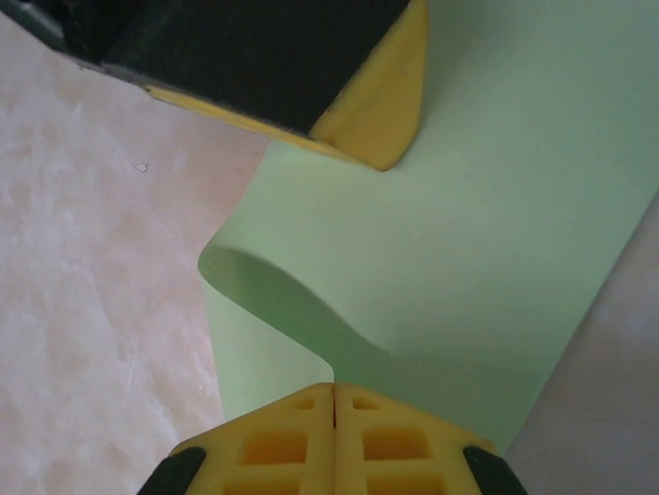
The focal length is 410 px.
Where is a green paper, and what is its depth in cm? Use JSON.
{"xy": [440, 277], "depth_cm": 10.5}
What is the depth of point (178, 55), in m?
0.064
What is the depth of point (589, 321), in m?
0.094
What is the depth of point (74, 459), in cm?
14.2
